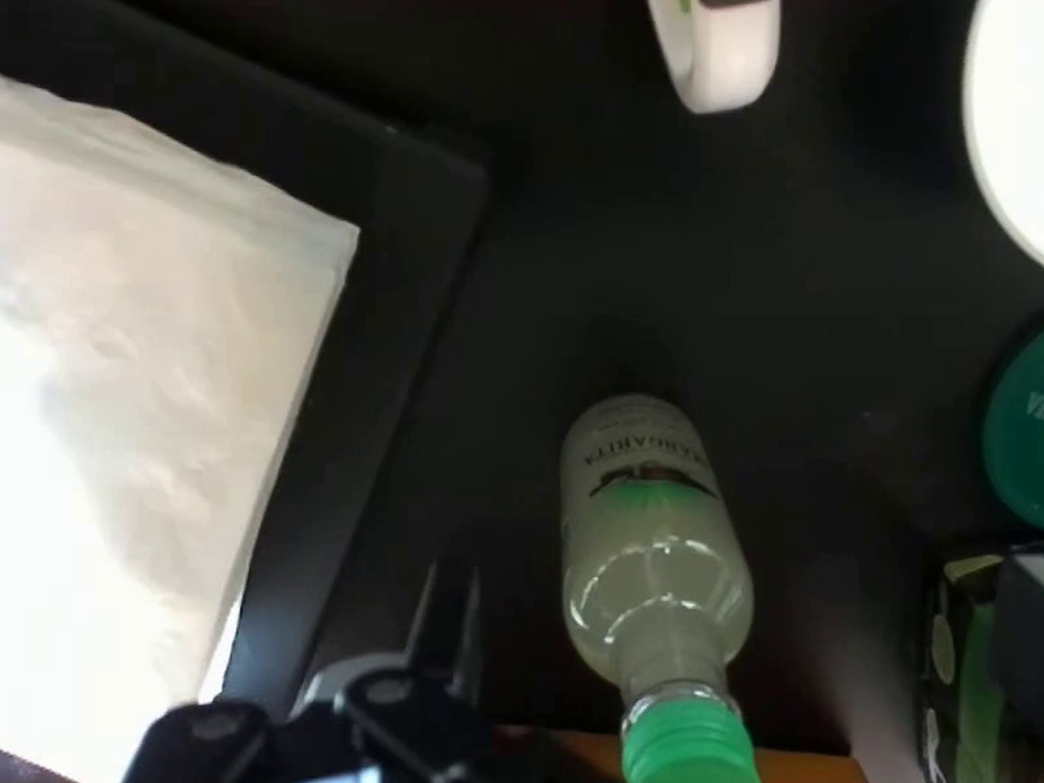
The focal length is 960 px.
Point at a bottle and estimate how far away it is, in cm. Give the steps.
Location: (656, 581)
Edge pixels: (566, 610), (752, 598)
Size in the image = √((752 − 566)² + (610 − 598)²) = 186 px
Actual size ≈ 4.5 cm
Distance = focal length × actual size / size in the image = 960 × 4.5 / 186 = 23.2 cm
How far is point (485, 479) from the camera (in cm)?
33.3
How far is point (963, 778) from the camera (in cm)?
33.1
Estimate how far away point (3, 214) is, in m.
0.214
